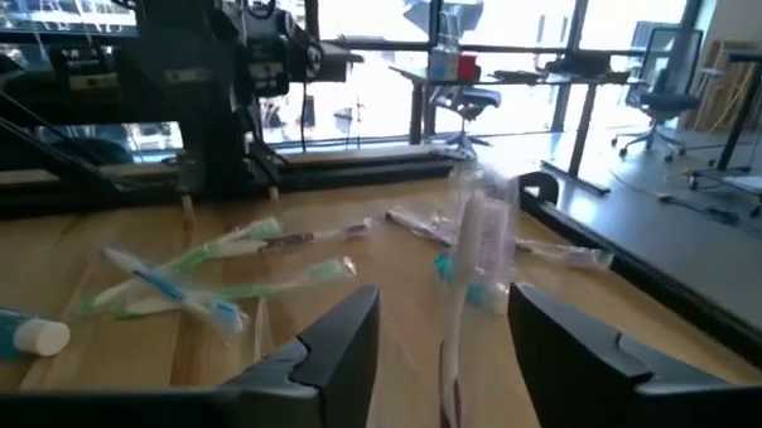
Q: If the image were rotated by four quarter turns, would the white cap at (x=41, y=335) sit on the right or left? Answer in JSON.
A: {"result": "left"}
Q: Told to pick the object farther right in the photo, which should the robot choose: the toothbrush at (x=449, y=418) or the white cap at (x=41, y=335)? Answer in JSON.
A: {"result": "the toothbrush"}
